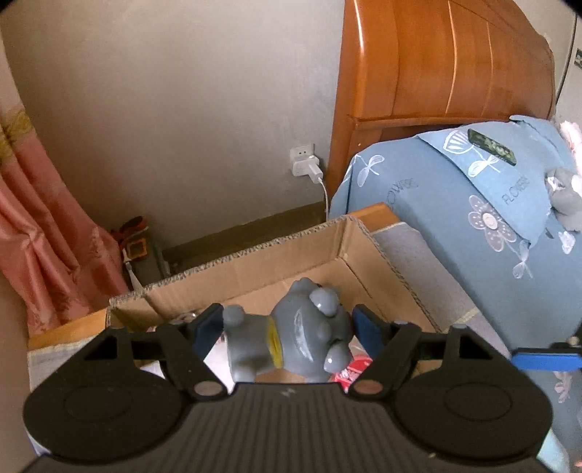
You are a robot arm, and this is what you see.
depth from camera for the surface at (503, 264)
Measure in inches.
Roughly 17.0 inches.
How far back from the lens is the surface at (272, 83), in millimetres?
Somewhere near 626 millimetres.
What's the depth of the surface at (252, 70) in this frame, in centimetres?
It's 57.7 centimetres away.
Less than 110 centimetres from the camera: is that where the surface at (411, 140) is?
yep
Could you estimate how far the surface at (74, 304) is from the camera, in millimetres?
Depth: 405 millimetres.
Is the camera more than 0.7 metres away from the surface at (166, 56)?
nope
